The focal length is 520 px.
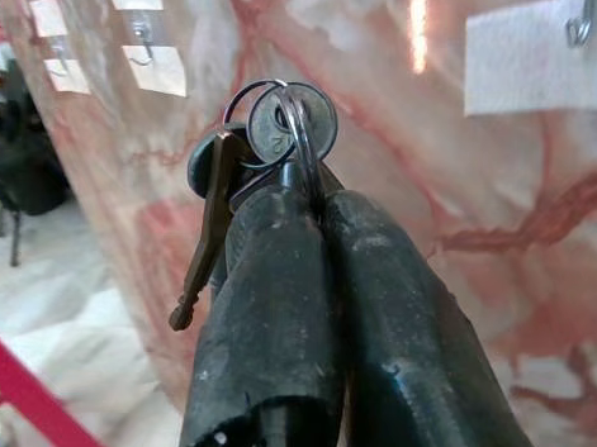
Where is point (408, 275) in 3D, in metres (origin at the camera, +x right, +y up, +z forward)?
(0.014, -0.007, 0.064)

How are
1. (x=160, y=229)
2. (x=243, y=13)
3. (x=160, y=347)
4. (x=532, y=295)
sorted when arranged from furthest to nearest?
(x=160, y=347) → (x=160, y=229) → (x=243, y=13) → (x=532, y=295)

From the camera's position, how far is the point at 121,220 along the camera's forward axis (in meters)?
0.653

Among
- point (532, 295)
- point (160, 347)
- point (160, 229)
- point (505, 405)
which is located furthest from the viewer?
point (160, 347)

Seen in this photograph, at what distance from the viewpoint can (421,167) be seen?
215 mm

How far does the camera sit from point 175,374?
80.6cm

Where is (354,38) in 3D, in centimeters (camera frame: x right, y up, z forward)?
(2.4, 7.9, 21.5)

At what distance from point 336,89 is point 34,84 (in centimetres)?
56.9

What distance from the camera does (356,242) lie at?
0.231ft

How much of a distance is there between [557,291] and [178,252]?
40.1cm

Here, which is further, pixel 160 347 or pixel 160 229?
pixel 160 347

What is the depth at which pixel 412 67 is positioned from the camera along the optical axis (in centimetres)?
19.7

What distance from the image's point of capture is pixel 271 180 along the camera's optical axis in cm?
10.7

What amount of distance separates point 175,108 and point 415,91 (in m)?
0.228

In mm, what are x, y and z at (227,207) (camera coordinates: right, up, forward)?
(-16, 4, 115)

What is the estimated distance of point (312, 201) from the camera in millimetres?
93

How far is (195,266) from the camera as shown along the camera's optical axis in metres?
0.130

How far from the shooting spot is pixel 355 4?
20.7 centimetres

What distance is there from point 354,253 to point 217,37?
0.260 metres

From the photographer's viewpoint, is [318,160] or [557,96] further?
[557,96]

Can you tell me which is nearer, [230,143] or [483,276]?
[230,143]

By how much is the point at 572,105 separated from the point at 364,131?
0.310 ft

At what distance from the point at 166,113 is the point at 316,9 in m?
0.205
